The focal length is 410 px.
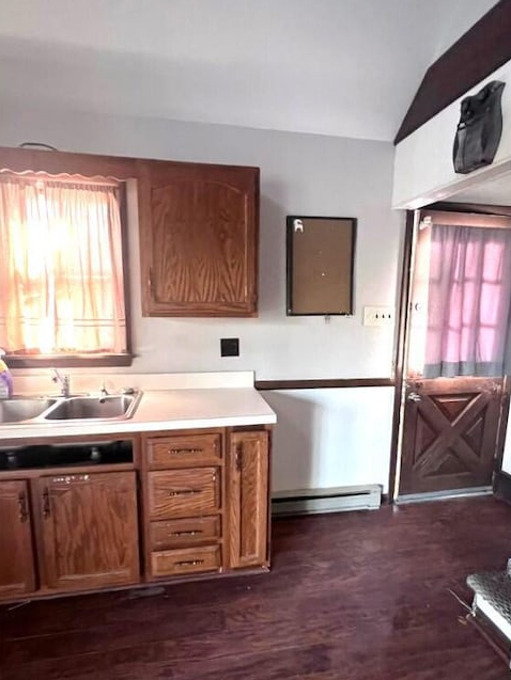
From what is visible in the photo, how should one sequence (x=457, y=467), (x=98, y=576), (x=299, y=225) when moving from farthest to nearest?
1. (x=457, y=467)
2. (x=299, y=225)
3. (x=98, y=576)

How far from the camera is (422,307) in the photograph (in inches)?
109

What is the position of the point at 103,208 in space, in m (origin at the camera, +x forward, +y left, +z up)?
(2.31, 0.83, 0.71)

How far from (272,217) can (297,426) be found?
1.33m

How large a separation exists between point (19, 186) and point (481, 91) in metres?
2.23

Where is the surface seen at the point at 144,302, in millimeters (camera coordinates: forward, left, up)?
(2160, 571, 186)

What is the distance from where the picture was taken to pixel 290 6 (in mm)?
1872

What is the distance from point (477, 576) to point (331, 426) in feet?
3.74

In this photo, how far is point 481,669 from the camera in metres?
1.57

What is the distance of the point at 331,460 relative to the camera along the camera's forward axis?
2.76 metres

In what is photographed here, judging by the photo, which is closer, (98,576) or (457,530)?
(98,576)

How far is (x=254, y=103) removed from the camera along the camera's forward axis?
235cm

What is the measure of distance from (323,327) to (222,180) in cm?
107

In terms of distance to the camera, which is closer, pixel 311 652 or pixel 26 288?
pixel 311 652

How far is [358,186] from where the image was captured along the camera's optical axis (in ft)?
8.57

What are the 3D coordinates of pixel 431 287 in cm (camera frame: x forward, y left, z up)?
(276, -117, 34)

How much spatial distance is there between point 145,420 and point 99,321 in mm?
764

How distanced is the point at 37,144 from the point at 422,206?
2.25 meters

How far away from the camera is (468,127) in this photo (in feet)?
5.99

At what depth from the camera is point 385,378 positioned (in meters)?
2.77

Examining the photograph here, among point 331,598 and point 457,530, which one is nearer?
point 331,598

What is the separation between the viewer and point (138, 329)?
243 cm

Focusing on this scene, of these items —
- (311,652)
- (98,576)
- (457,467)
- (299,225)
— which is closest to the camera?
(311,652)
